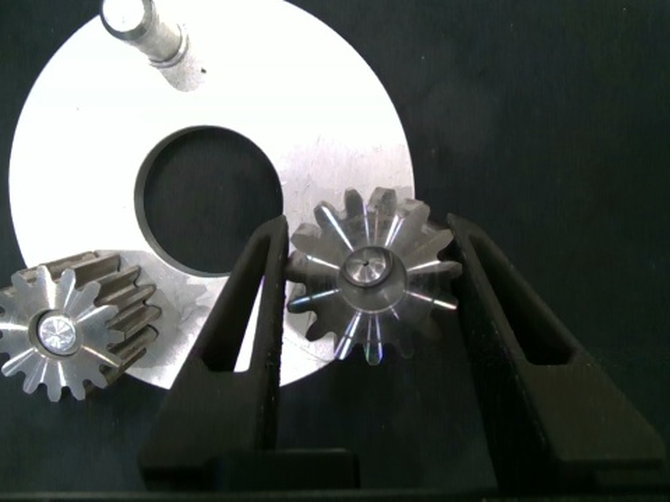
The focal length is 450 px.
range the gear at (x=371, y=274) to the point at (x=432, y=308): 16 mm
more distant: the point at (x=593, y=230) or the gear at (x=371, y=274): the point at (x=593, y=230)
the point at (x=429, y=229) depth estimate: 105 mm
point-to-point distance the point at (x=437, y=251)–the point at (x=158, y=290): 101 mm
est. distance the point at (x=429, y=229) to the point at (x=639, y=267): 99 mm
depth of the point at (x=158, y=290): 157 mm
